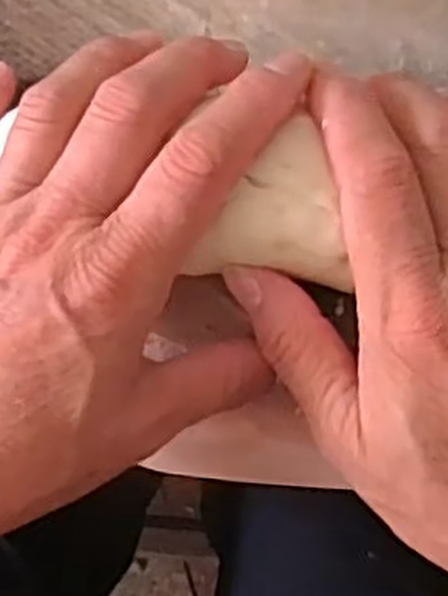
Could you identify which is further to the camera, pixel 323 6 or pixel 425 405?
pixel 323 6

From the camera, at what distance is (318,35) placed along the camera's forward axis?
0.299 meters

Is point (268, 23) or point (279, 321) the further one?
point (268, 23)

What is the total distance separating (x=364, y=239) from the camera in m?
0.232

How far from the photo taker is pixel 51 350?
0.222 metres

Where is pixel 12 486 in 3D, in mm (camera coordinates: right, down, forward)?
(-51, 45, 221)

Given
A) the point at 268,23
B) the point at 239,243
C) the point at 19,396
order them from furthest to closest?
the point at 268,23, the point at 239,243, the point at 19,396

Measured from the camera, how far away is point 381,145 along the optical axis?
23.1cm

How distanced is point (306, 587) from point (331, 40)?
11.64 inches

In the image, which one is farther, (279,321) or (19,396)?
(279,321)

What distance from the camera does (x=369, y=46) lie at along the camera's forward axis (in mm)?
299

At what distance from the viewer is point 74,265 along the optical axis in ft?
0.738

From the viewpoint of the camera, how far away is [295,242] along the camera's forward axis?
0.242 m

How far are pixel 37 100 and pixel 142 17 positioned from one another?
0.239 ft

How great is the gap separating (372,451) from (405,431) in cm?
1.1

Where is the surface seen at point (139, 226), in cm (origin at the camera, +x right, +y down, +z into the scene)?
(-2.1, -1.8, 22.8)

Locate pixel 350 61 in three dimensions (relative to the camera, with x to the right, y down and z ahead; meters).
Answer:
(0.041, -0.076, 0.298)

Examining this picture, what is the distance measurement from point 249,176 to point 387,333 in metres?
0.054

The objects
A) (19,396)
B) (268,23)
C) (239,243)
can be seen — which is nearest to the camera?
(19,396)

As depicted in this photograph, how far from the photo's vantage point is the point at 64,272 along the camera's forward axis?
22.4cm

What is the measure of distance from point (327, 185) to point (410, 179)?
0.021m

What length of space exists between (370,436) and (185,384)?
0.164 feet

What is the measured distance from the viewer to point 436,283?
22.9 cm
